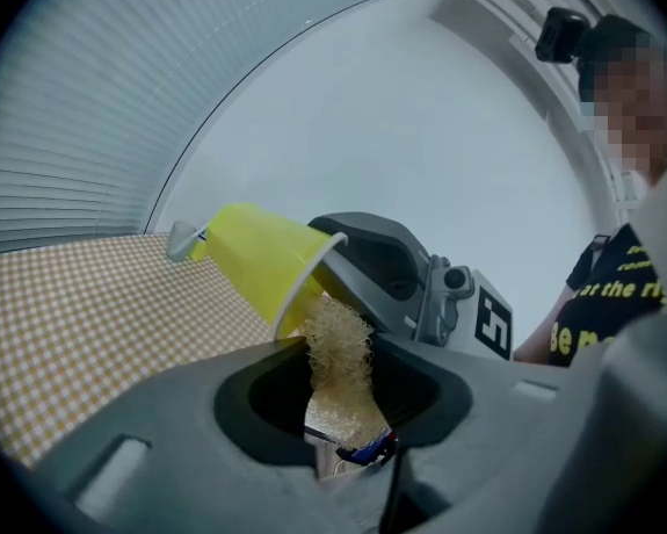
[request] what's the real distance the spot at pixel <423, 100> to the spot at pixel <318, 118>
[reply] 0.48 metres
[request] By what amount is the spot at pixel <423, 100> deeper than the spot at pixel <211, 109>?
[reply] 0.21 metres
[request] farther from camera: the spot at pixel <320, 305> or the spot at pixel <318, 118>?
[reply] the spot at pixel <318, 118>
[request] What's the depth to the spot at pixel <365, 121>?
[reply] 0.55 metres
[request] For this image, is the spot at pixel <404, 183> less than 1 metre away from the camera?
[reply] yes
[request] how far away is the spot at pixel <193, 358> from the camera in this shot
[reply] 0.27 metres
